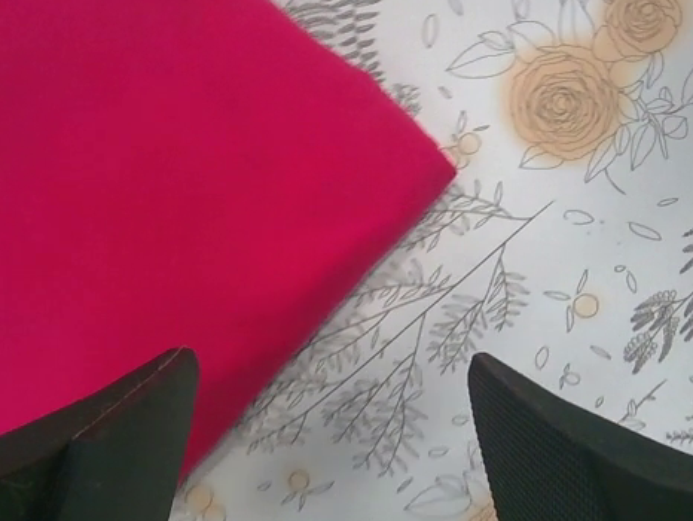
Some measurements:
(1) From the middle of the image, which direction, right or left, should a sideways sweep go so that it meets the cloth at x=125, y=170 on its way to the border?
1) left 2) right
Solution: 1) left
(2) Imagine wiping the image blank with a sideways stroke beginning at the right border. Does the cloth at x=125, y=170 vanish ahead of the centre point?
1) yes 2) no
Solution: 2) no
